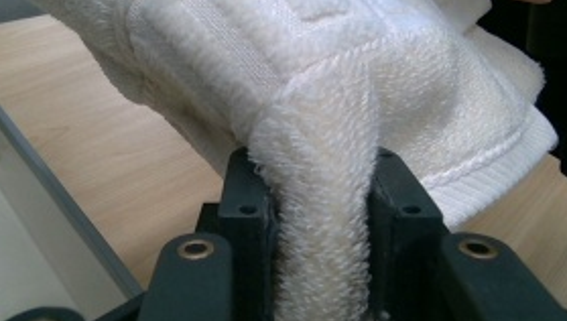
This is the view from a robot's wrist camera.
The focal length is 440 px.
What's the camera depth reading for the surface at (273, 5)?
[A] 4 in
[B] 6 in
A
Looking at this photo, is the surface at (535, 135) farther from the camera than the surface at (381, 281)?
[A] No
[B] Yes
B
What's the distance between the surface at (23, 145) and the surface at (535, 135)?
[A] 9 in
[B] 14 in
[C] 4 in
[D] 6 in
A
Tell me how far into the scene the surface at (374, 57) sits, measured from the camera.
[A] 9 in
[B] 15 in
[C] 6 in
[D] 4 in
D
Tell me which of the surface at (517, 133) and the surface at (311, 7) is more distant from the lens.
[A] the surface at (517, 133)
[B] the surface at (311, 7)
A
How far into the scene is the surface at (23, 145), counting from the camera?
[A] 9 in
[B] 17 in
A
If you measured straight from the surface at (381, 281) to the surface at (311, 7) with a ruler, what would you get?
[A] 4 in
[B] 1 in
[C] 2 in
C
